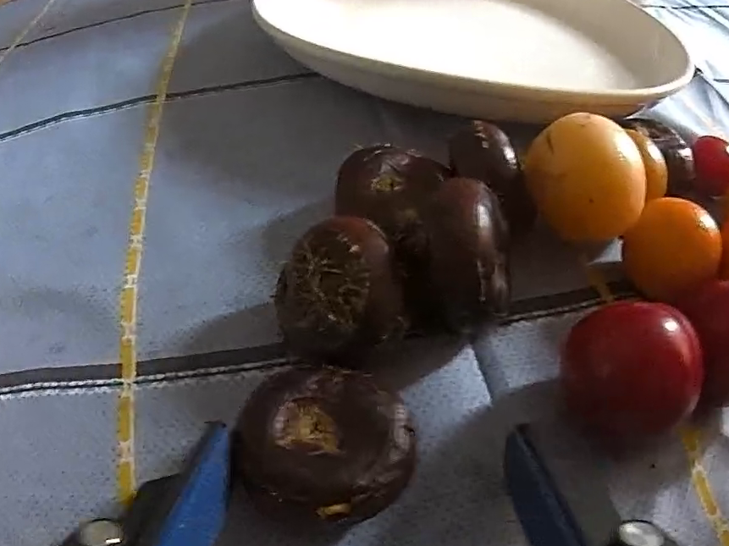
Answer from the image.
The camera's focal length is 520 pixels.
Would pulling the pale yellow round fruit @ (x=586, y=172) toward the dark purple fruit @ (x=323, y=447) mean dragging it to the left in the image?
yes

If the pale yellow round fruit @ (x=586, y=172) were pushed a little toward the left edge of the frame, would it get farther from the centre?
no

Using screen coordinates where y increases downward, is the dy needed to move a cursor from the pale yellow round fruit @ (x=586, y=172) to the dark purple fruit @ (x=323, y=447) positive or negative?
positive

